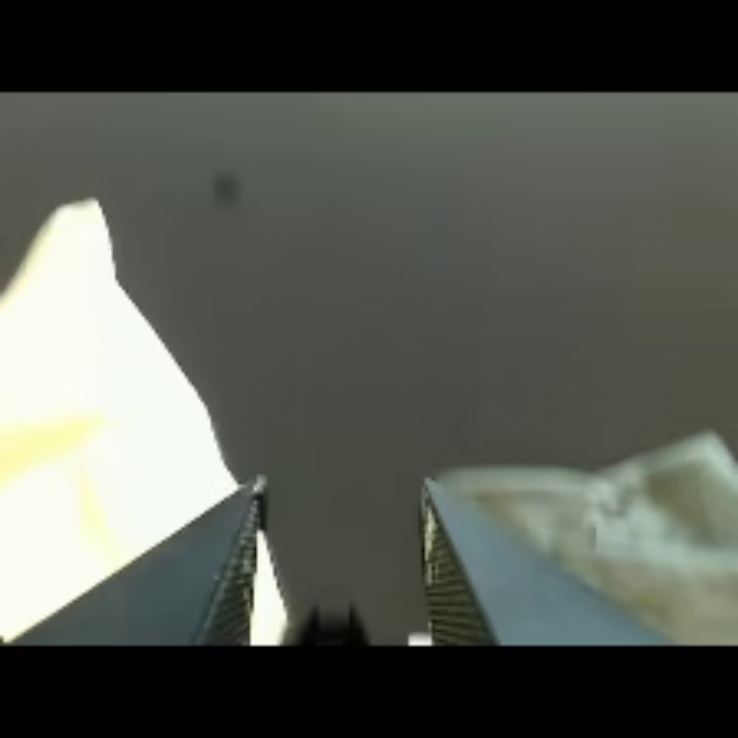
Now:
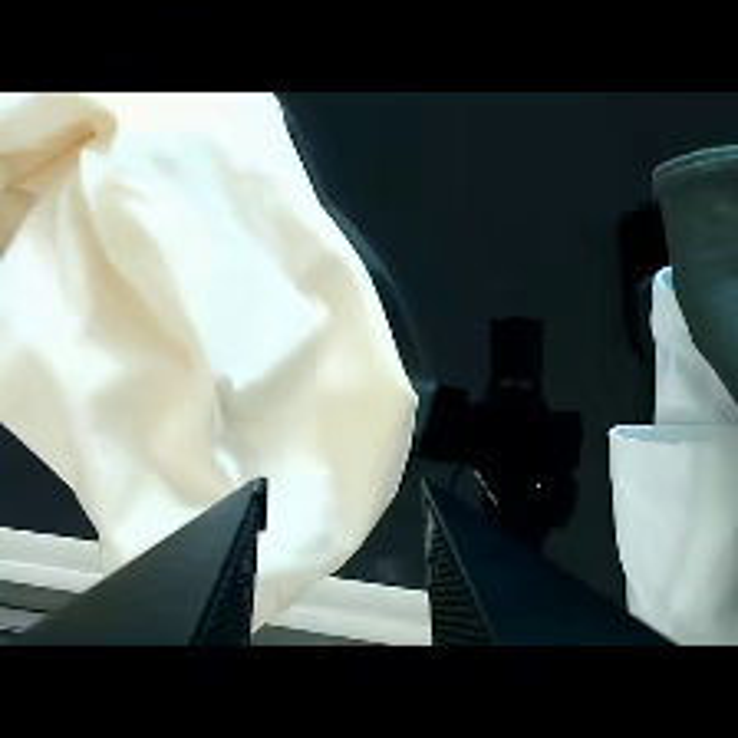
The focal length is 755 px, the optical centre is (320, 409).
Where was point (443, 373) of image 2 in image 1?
[300, 592]
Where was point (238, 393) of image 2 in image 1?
hidden
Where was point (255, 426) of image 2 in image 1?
hidden
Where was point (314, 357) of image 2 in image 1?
hidden
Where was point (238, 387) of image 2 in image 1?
hidden
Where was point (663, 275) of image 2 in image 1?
hidden
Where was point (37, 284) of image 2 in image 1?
[37, 501]
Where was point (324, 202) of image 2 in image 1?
[231, 469]
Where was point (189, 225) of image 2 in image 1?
[149, 474]
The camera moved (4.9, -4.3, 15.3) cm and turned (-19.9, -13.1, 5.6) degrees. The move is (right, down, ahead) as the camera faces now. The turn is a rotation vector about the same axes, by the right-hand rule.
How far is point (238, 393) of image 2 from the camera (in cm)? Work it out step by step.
Same point in image 1: hidden, so can't triangulate
Depth: about 29.4 cm
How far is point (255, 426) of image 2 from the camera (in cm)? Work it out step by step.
Same point in image 1: hidden, so can't triangulate
Depth: about 31.0 cm
